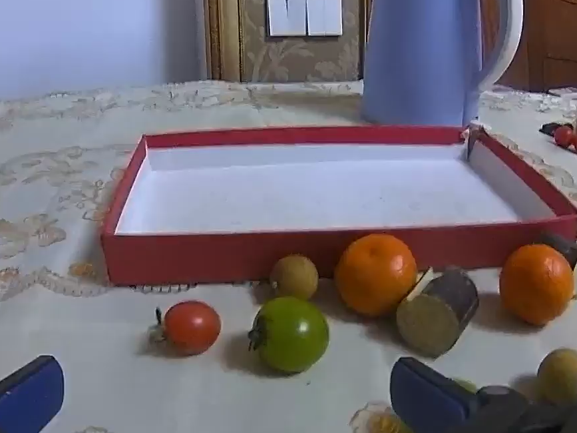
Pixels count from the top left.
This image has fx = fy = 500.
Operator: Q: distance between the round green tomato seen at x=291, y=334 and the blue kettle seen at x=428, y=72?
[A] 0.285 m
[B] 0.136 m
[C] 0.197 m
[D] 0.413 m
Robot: D
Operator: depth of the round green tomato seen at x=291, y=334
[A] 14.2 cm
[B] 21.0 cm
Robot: B
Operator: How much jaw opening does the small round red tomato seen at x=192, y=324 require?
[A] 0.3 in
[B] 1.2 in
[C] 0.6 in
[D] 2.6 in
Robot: B
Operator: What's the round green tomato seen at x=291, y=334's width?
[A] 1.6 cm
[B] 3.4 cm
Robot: B
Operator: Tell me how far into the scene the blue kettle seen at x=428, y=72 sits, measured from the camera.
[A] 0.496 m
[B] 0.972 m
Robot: A
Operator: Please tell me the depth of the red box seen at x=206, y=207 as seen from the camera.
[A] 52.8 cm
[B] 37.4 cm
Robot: B
